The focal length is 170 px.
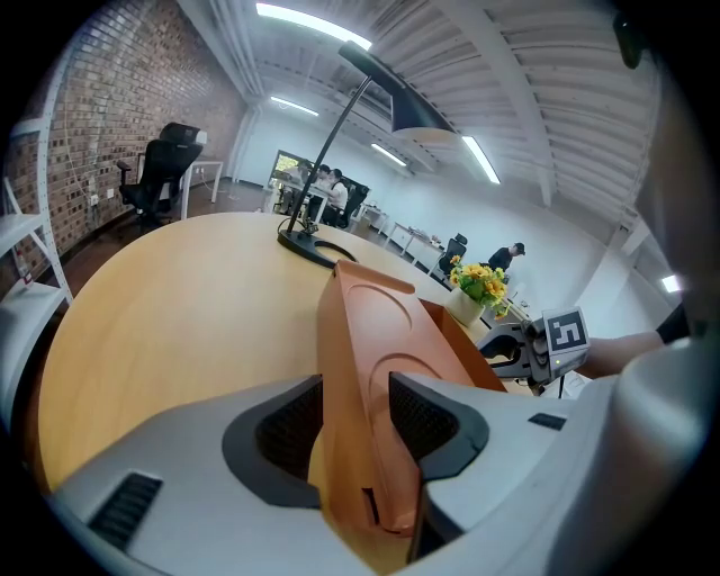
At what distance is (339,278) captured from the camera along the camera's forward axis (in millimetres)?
186

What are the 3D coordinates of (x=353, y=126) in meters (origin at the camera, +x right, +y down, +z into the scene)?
(-0.107, -4.283, 3.607)

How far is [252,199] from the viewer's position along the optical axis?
3.017 metres

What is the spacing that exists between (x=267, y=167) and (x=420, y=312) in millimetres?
5668

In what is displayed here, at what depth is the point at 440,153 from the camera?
11.080ft

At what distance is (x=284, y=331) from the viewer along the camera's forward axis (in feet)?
0.603

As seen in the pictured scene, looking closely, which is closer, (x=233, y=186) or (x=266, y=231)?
(x=266, y=231)

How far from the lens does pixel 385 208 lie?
5.602m

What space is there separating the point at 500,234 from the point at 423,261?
1941 mm

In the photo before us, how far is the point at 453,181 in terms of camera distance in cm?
363.4

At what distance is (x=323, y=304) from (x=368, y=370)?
0.123 meters

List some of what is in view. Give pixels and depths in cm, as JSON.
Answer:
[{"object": "lid", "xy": [367, 370], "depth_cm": 11.0}]

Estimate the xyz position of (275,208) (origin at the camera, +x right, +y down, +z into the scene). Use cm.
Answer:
(-171.3, -157.7, 314.9)

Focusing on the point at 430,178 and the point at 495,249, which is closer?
the point at 495,249

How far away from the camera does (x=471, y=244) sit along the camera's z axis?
3.289 m

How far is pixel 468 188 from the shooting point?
130.77 inches

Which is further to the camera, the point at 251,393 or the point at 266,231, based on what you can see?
the point at 266,231

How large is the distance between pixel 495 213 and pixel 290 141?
5438 millimetres
